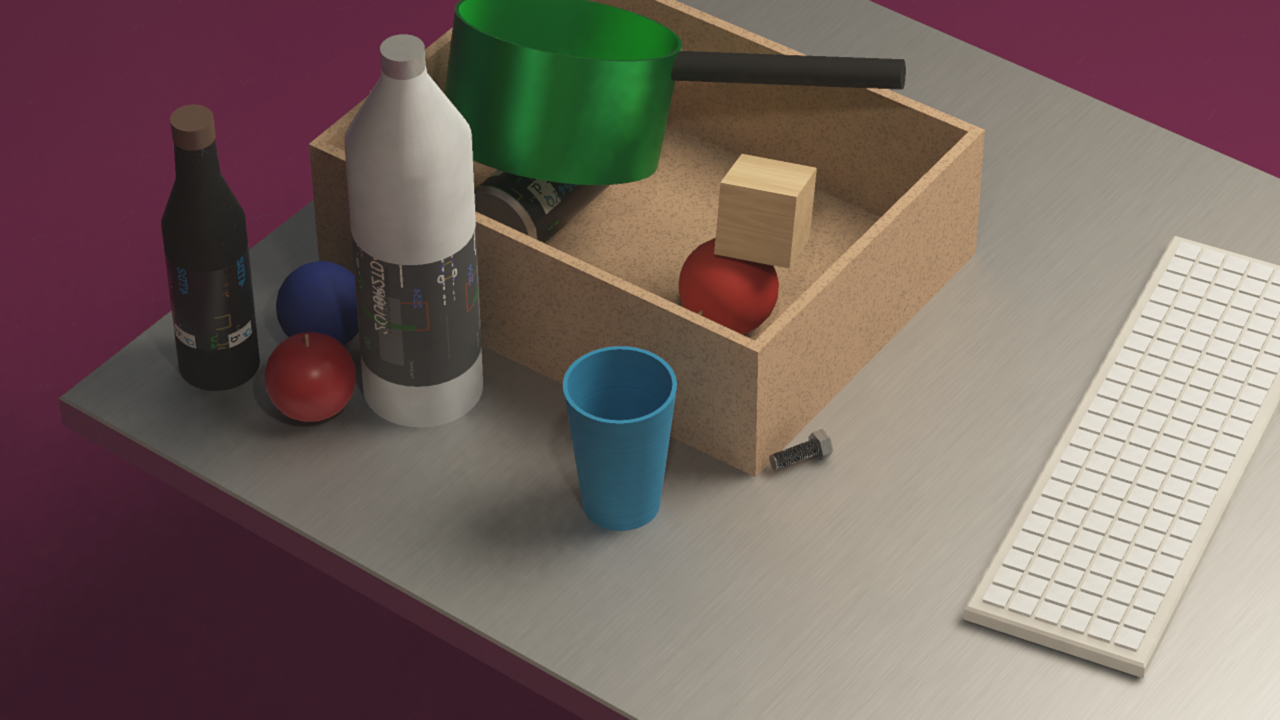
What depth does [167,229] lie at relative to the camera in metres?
2.597

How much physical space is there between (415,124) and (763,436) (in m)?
0.339

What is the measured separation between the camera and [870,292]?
2653mm

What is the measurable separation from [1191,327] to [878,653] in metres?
0.397

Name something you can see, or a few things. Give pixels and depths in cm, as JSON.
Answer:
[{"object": "bolt", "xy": [804, 450], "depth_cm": 261.3}, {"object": "keyboard", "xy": [1144, 465], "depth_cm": 259.8}]

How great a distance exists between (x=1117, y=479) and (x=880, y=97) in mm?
359

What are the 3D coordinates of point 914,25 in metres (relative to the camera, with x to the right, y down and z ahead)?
(0.225, -0.275, 3.005)

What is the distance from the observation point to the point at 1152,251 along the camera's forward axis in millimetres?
2792

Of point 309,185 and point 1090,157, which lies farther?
point 309,185

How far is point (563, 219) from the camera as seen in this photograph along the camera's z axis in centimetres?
277.4

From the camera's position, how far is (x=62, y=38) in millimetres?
4010

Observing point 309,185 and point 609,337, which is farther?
point 309,185

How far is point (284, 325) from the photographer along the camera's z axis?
268.4 cm

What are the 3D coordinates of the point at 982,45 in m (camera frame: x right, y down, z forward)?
(0.373, -0.343, 3.992)

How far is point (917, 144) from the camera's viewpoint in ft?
9.022

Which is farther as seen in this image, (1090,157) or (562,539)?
(1090,157)

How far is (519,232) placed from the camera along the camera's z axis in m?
2.627

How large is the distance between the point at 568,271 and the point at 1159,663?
1.642ft
